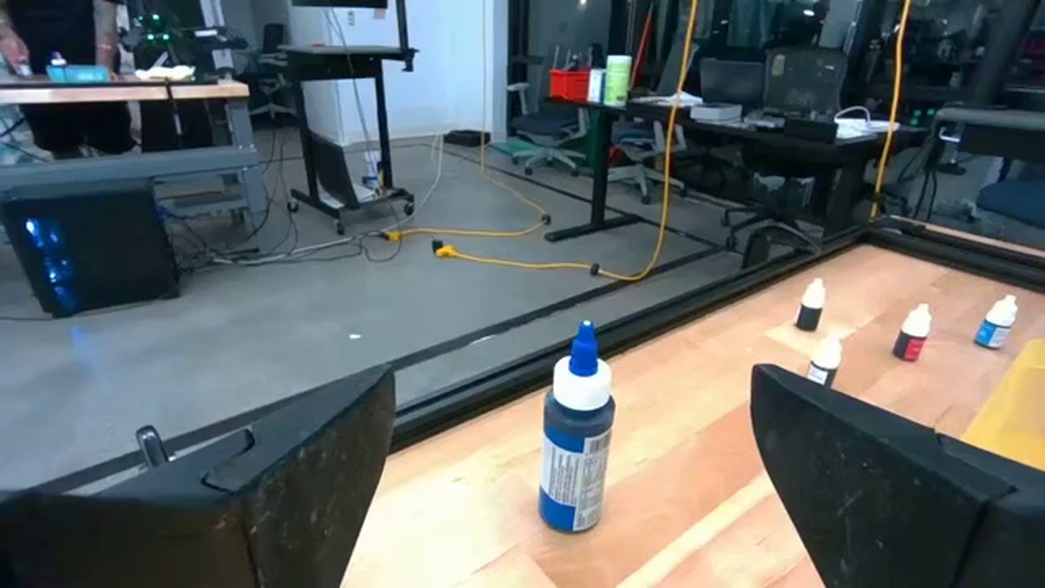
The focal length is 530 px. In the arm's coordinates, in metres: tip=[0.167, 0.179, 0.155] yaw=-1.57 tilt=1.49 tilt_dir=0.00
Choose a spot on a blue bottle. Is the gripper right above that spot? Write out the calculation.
Blue bottle: at (575, 433)
Going straight down, the gripper lands: below the image
Gap right in the image ~ 0.017 m
Gap up in the image ~ 0.108 m
Image right, in the arm's axes = (cos(yaw), sin(yaw)) = (cos(-1.57), sin(-1.57)) = (0.001, -1.000)
Image up, in the arm's axes = (-sin(yaw), cos(yaw)) = (1.000, 0.001)
Move = gap right * image right + gap up * image up = 0.017 * (0.001, -1.000) + 0.108 * (1.000, 0.001) = (0.108, -0.017) m
Goal = tip + move = (0.167, 0.179) + (0.108, -0.017) = (0.275, 0.162) m
Distance to move = sqrt(0.108**2 + (-0.017)**2) = 0.109 m
Lined up (within 0.02 m)? 0.109 >= 0.02, so no
